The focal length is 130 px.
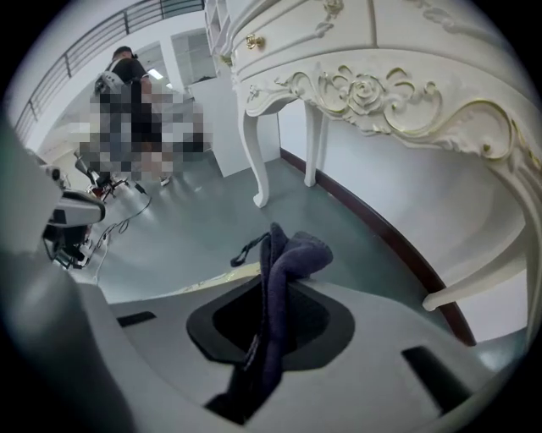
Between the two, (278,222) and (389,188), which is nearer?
(389,188)

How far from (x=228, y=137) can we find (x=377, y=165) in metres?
0.986

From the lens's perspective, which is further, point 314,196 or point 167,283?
point 314,196

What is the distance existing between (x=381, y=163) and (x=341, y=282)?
21.08 inches

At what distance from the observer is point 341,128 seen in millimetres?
522

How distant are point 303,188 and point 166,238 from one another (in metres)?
0.999

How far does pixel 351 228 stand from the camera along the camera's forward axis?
2.005 feet

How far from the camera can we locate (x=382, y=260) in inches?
18.65

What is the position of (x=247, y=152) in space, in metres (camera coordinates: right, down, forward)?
(-0.106, -0.252, 0.510)

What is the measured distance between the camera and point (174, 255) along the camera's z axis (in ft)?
2.010

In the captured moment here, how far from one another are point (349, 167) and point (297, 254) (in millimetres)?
681

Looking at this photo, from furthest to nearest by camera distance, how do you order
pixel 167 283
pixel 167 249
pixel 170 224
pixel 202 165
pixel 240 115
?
pixel 202 165 > pixel 170 224 > pixel 167 249 > pixel 167 283 > pixel 240 115

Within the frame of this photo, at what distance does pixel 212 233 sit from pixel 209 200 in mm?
314

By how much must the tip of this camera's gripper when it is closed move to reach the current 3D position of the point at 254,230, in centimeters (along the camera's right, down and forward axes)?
(-9.1, 4.9, 57.6)

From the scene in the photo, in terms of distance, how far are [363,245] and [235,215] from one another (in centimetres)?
73.6

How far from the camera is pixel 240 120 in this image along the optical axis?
41.8cm

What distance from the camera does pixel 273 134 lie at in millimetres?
1025

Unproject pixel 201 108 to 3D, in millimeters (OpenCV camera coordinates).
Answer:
(-486, -703, 659)

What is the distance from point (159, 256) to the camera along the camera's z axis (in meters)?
0.611

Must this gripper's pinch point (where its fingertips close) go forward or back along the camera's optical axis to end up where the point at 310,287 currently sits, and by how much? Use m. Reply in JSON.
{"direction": "back", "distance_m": 0.029}

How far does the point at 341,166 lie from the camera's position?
0.634 meters

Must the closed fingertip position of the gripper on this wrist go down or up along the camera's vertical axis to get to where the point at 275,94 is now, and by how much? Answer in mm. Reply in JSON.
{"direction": "up", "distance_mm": 275}

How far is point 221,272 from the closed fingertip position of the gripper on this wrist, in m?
0.549

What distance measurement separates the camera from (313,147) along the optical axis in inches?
24.93

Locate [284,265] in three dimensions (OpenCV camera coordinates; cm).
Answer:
(1.0, 4.2, 9.4)

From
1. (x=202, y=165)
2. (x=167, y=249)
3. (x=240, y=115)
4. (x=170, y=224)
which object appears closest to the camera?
(x=240, y=115)

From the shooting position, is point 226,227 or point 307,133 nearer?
point 307,133
